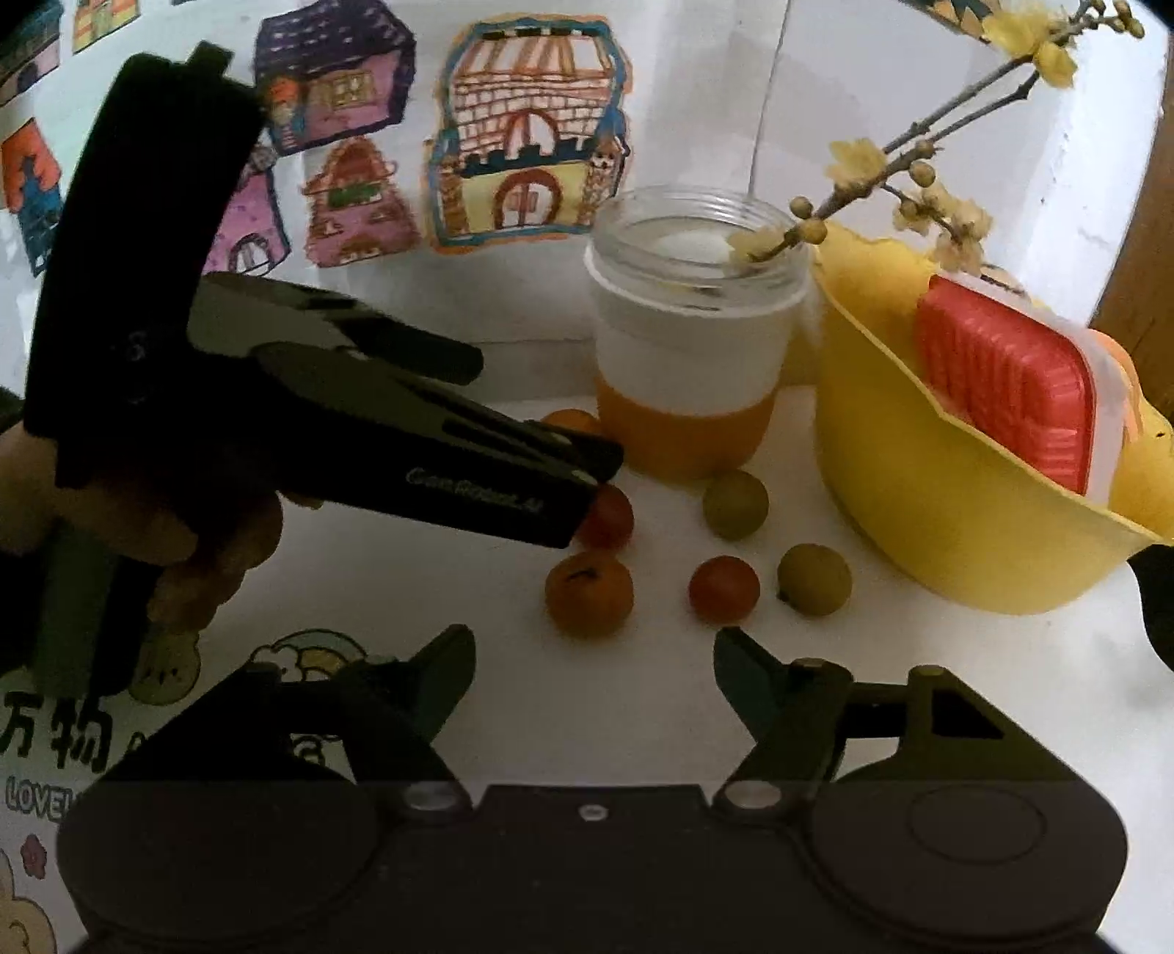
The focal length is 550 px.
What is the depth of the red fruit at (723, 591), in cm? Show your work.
Actual size ≈ 2.6 cm
Endpoints: (687, 591), (760, 591)
Apparent size = 760 - 687 = 73 px
Distance = focal length · actual size / apparent size = 550 · 2.6 / 73 = 19.6 cm
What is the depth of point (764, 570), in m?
0.210
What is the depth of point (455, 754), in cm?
15.5
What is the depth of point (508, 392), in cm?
26.4
